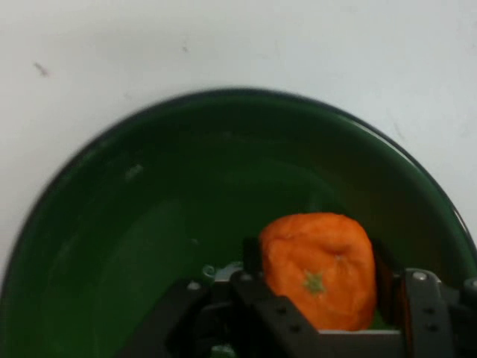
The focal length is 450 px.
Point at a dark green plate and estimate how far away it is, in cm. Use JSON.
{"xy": [159, 201], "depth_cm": 24.3}
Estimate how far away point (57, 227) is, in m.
0.222
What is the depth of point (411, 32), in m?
0.255
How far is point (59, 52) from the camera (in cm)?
26.2
